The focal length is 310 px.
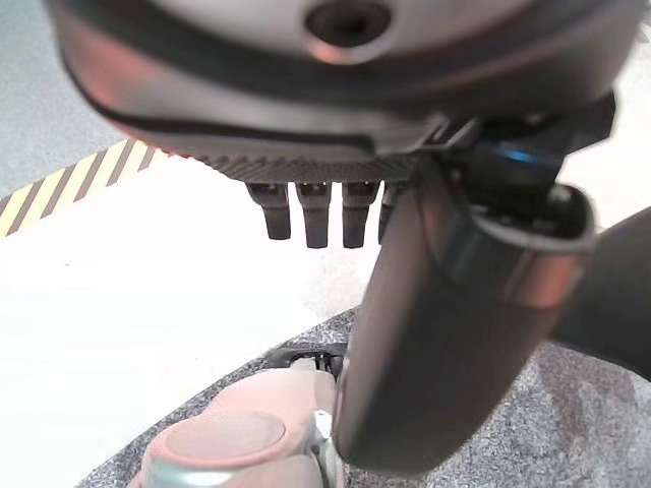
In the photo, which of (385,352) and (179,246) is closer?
(385,352)

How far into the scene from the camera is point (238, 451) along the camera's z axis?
0.15 meters

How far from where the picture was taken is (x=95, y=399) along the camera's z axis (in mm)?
462

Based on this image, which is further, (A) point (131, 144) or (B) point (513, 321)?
(A) point (131, 144)

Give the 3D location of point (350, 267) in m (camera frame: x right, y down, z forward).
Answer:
(0.018, 0.019, 0.538)

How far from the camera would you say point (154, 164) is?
1.883 ft

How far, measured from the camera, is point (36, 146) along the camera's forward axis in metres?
0.58

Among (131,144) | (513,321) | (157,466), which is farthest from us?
(131,144)

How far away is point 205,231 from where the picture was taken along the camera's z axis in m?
0.54

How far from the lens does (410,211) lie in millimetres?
57

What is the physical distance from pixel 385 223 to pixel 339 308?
379 millimetres

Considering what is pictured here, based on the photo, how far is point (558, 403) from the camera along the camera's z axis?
47.5cm

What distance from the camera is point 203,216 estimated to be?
0.55 meters

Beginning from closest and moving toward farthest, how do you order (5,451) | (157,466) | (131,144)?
(157,466) < (5,451) < (131,144)

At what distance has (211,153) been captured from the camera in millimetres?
67

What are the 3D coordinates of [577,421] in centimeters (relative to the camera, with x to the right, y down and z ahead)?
(36.0, 24.9, 47.0)

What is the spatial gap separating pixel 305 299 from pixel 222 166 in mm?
450

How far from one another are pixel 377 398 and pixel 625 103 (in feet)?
3.07

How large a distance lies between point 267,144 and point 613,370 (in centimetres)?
66.4

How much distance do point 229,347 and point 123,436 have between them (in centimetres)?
18.6

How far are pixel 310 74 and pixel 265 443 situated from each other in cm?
17.2

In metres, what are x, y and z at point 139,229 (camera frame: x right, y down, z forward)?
(-0.346, -0.048, 0.538)
